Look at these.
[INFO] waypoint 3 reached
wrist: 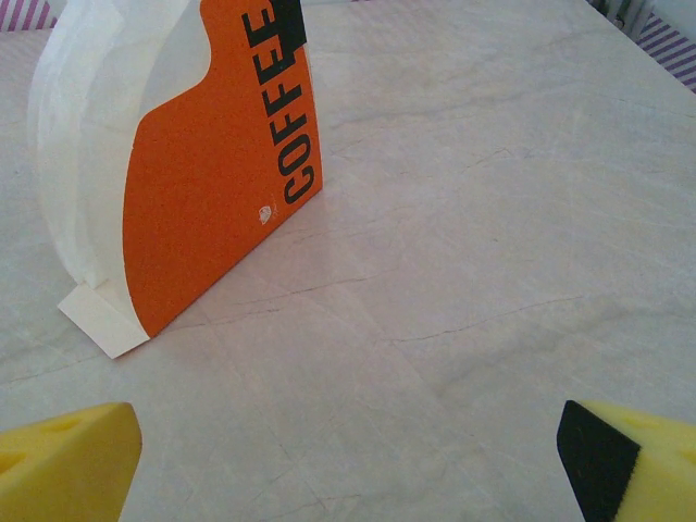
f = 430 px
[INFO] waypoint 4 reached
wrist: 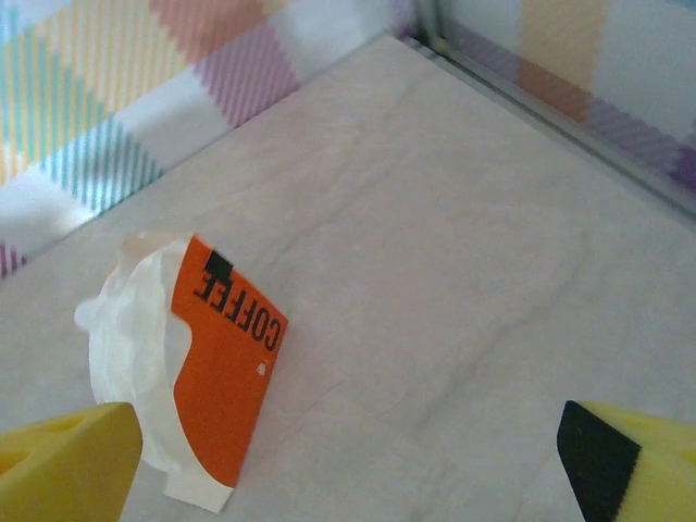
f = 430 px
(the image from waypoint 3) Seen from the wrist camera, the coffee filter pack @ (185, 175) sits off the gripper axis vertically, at 0.033 m up.
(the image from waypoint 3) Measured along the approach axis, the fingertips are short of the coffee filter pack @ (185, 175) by 0.082 m.
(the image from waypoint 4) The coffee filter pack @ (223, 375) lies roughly 0.173 m from the fingertips.
